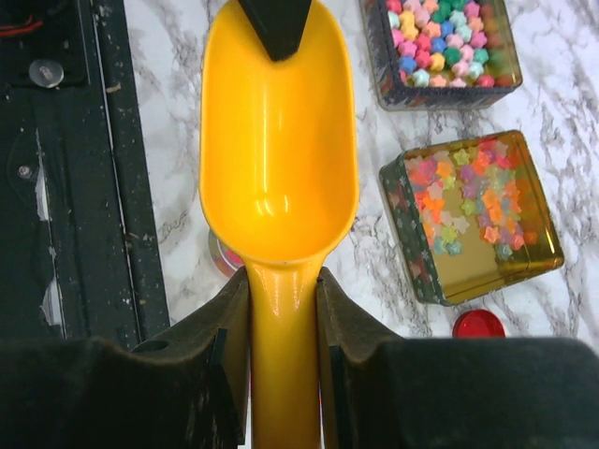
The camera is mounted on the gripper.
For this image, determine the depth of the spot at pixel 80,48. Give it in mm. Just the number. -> 373
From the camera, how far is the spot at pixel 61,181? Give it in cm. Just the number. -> 35.2
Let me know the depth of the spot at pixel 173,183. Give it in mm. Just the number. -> 377
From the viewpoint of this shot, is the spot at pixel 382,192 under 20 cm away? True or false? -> false
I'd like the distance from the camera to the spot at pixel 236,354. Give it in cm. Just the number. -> 9.4
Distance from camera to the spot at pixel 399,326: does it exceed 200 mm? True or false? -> true
